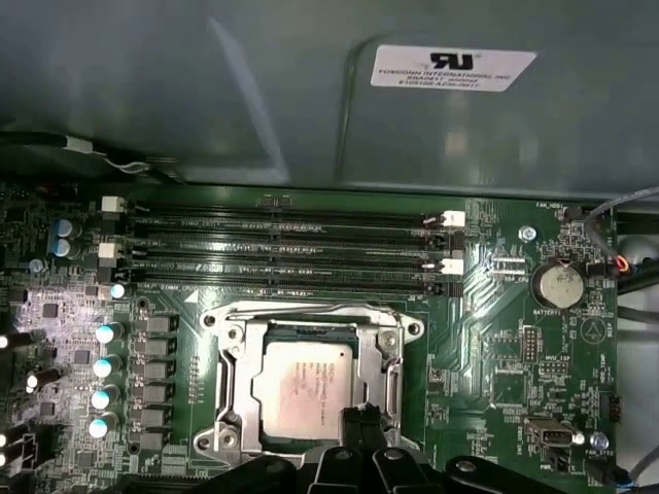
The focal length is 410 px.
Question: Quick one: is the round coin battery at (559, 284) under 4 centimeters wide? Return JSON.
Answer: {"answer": true}

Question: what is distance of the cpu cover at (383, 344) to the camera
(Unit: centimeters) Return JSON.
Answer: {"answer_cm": 18.1}

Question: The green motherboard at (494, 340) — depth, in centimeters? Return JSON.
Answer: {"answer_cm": 18.8}

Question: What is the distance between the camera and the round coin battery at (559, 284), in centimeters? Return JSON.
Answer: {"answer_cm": 18.4}

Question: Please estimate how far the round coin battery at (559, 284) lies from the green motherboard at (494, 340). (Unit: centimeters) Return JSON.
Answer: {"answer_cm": 3.8}

